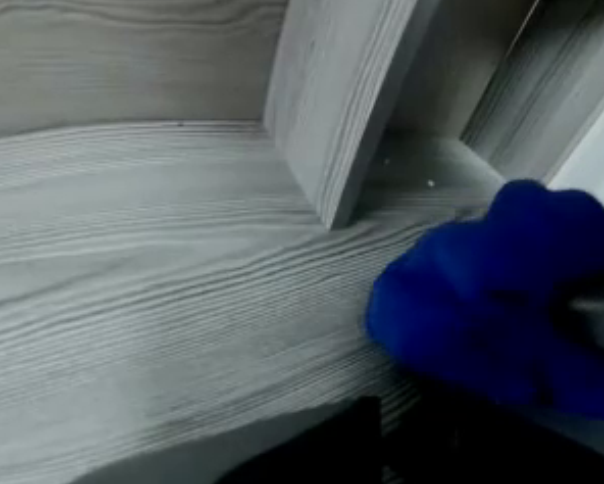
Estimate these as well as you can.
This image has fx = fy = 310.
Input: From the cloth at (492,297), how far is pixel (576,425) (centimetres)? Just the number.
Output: 4.9
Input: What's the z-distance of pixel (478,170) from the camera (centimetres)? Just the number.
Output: 29.3
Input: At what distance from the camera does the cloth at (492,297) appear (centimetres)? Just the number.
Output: 8.5
